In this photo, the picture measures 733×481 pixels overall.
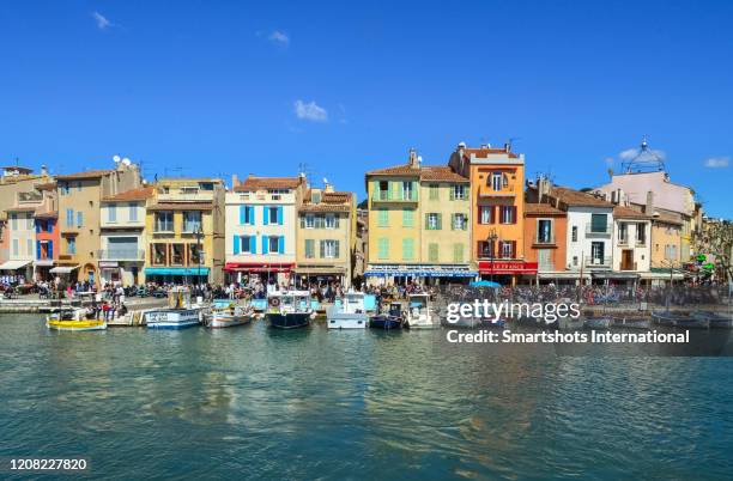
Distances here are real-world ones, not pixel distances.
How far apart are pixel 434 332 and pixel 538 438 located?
19539 millimetres

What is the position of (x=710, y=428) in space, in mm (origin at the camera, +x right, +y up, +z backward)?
(11690, -6404, -18828)

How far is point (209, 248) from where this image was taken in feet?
168

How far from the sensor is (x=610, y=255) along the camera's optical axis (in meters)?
50.0

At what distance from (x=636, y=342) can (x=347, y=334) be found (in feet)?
59.2

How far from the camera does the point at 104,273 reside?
173 feet

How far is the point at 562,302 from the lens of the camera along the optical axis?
3959 cm

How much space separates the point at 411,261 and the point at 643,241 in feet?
71.5

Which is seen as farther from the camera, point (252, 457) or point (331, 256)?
point (331, 256)

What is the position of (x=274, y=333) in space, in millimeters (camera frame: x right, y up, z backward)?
(-6035, -6114, -36531)

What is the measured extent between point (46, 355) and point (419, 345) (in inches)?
793

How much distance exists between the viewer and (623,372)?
26047 mm

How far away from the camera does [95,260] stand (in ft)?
174

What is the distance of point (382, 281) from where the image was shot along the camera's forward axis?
49.6m

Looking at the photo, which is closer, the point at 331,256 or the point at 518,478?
the point at 518,478

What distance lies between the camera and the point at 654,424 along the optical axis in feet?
62.6

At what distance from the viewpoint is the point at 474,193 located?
49.5m

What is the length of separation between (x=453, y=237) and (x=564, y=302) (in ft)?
41.4

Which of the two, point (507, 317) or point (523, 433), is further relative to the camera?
point (507, 317)

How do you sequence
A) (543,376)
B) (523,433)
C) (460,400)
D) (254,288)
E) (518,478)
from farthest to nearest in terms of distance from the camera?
(254,288), (543,376), (460,400), (523,433), (518,478)

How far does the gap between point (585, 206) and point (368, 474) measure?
40.3 m

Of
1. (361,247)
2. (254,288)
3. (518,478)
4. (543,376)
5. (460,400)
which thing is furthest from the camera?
(361,247)

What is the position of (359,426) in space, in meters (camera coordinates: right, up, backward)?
(-0.22, -6.28, -18.69)
